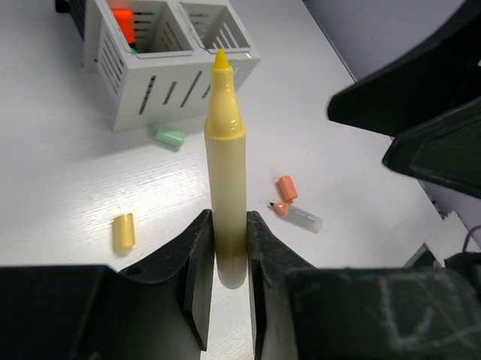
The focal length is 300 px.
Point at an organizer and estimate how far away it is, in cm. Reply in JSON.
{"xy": [159, 84], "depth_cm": 34.3}
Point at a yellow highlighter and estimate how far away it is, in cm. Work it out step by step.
Pixel: (224, 130)
Edge pixels: (208, 169), (245, 168)
Span in pixels = √((245 − 208)² + (169 − 168)²) = 37 px
Actual span ≈ 1.3 cm
Depth = focal length × actual span / span in pixels = 300 × 1.3 / 37 = 10.5 cm
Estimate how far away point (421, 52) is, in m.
0.153
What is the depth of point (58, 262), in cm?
31.0
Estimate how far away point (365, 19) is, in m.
0.754
